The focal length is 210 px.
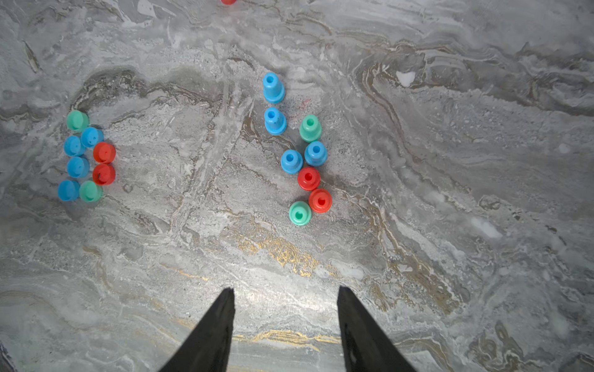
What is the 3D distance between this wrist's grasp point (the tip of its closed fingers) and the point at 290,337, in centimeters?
18.8

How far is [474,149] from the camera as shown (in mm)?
236

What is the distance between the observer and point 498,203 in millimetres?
229

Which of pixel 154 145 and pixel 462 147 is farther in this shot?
pixel 154 145

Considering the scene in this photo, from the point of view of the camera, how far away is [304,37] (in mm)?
265

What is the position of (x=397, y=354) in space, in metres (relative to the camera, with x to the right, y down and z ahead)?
(0.032, 0.046, 0.060)

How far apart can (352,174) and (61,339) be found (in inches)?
16.48

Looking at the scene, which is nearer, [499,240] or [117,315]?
[499,240]

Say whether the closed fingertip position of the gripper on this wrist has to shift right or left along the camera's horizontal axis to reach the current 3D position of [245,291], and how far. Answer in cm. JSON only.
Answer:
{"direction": "left", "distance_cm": 5.1}

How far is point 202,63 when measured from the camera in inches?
10.88

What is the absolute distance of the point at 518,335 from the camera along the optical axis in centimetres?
21.9

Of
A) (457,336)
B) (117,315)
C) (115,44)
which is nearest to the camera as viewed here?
(457,336)

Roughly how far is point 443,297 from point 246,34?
376 millimetres

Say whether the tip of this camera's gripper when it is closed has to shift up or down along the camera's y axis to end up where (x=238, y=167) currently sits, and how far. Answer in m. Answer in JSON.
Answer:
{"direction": "up", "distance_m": 0.068}

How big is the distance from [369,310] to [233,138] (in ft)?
0.81

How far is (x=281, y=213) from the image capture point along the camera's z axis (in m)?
0.25

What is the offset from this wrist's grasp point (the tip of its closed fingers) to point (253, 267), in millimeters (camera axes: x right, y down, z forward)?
(-42, 45, 156)

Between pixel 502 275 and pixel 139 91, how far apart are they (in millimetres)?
482

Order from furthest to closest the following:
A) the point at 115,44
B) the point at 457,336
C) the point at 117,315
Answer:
the point at 115,44, the point at 117,315, the point at 457,336

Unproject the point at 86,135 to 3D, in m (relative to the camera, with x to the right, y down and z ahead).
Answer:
(-0.267, -0.056, 0.275)

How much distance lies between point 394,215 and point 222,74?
26.9 cm

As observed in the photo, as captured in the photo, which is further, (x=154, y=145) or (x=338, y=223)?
(x=154, y=145)

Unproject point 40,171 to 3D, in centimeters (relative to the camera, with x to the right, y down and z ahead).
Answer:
(-34.2, -1.3, 28.7)

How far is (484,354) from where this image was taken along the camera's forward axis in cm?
22.1

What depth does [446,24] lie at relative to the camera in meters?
0.25

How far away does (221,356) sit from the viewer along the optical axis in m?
0.08

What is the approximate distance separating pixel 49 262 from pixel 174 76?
28.4cm
